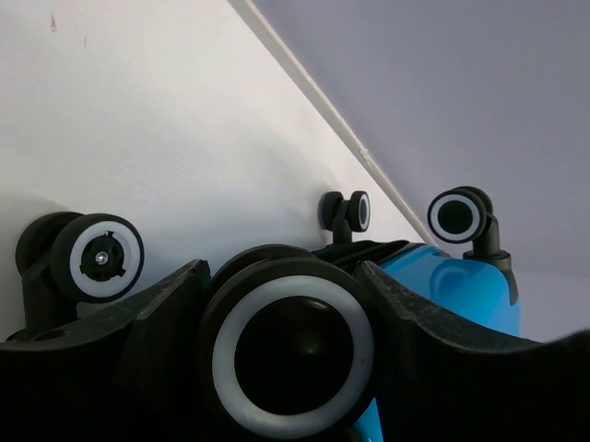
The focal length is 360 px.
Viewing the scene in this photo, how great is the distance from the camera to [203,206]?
0.322 meters

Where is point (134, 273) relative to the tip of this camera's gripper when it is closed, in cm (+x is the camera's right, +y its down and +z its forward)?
(-9.6, 1.9, 7.4)

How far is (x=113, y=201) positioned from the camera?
25.9cm

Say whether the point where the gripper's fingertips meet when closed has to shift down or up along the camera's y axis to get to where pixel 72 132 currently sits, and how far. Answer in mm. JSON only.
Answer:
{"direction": "up", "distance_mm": 71}

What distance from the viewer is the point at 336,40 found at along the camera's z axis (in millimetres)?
420

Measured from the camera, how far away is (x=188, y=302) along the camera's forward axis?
119mm

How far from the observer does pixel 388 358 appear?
0.328ft

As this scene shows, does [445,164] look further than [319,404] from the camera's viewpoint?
Yes

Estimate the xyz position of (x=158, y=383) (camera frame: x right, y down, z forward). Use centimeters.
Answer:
(-3.7, 4.4, 9.4)

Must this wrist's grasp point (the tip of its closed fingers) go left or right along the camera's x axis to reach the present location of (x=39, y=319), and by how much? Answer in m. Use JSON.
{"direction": "left", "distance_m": 0.137}

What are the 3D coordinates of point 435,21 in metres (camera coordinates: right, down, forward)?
(0.139, -0.197, 0.370)

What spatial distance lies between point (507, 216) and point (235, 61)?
0.612m

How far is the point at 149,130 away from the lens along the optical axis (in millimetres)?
283

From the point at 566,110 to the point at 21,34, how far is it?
0.534m

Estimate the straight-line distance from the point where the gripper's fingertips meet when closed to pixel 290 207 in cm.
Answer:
27.5

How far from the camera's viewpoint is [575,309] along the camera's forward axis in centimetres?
81.9

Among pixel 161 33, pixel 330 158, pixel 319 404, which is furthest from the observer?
pixel 330 158

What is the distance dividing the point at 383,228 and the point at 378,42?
0.335 meters

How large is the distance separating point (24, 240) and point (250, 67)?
26.2 cm

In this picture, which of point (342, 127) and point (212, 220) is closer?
point (212, 220)

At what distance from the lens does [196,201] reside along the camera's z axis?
1.040ft

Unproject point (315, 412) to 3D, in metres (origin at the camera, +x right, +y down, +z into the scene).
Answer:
(0.004, 0.053, 0.095)

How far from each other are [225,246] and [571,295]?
874 millimetres

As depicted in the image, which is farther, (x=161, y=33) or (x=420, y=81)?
(x=420, y=81)

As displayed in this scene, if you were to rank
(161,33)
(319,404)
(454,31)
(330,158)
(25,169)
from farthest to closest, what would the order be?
(330,158)
(454,31)
(161,33)
(25,169)
(319,404)

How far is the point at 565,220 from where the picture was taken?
26.69 inches

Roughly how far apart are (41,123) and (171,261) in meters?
0.131
